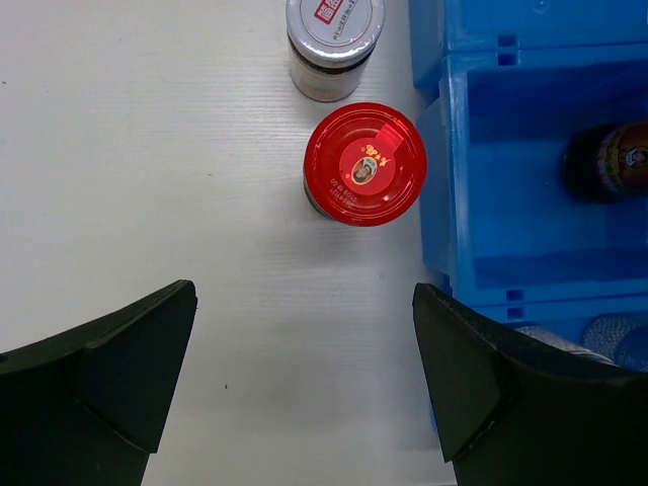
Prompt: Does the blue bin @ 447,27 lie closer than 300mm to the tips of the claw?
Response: Yep.

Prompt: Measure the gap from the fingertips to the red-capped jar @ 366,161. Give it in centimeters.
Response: ~9cm.

